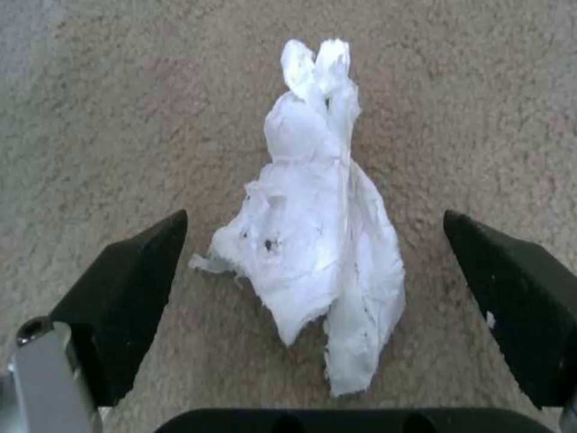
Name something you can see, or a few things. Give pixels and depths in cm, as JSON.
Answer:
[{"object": "crumpled white paper scrap", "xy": [318, 228], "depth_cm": 10.7}]

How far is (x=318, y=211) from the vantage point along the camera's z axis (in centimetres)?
10.8

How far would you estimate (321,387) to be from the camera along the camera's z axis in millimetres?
113

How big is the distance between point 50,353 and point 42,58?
0.501 ft

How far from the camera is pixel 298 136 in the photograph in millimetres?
119

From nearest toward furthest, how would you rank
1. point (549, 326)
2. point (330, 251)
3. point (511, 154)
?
point (549, 326) < point (330, 251) < point (511, 154)

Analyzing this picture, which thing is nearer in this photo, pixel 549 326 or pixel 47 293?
pixel 549 326

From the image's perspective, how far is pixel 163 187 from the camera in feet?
0.448

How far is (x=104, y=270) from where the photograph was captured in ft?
0.269

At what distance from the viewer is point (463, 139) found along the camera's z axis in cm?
12.9

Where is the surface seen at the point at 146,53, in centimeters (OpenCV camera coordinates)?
(-7.5, -6.6, 15.4)

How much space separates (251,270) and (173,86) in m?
0.089

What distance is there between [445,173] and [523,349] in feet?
0.204

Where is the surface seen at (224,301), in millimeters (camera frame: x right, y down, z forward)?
(-27, 26, 123)

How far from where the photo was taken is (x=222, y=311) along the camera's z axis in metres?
0.123

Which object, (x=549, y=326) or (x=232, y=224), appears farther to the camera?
(x=232, y=224)

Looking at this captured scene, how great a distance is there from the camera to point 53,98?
5.96 inches
